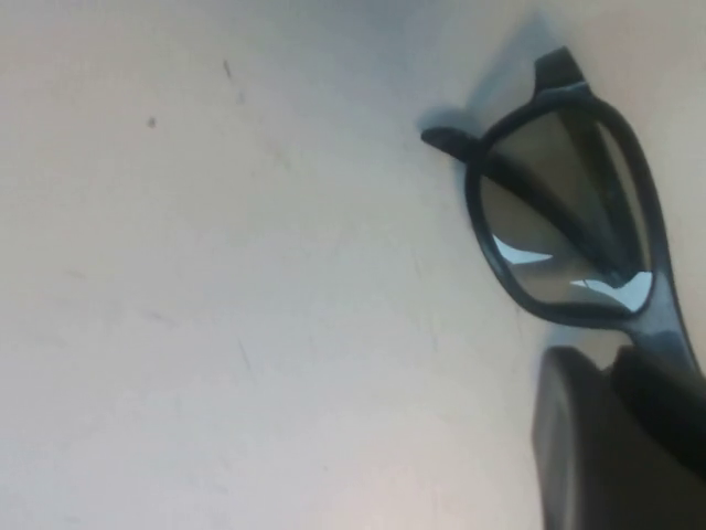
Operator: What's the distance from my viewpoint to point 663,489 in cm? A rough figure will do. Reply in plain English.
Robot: It's 7 cm away.
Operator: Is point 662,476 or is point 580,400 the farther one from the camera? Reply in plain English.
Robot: It's point 580,400.
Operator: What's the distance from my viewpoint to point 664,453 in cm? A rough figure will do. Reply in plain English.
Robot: Point 664,453 sits about 8 cm away.
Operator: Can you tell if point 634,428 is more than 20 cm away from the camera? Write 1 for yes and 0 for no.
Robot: 0
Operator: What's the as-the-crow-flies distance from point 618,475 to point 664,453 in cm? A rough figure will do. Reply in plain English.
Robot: Straight line: 1 cm.
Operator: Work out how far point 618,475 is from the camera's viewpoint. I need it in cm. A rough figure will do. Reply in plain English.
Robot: 8 cm from the camera.
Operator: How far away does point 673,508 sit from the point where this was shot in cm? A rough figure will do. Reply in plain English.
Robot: Close to 7 cm.
